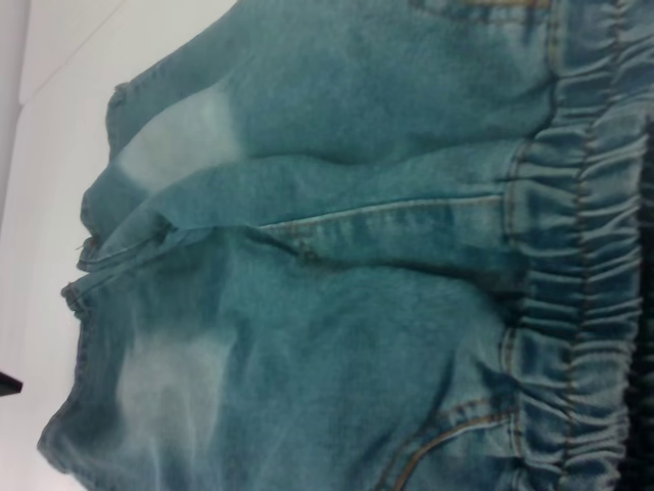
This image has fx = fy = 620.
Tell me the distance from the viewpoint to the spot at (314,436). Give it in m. Around 0.298 metres
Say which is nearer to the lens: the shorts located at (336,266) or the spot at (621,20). The spot at (621,20)
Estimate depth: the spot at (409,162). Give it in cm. Around 25.8 centimetres
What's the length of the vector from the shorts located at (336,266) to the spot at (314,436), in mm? Around 82 millimetres
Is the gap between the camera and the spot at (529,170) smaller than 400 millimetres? Yes
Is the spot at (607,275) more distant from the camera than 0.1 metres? Yes
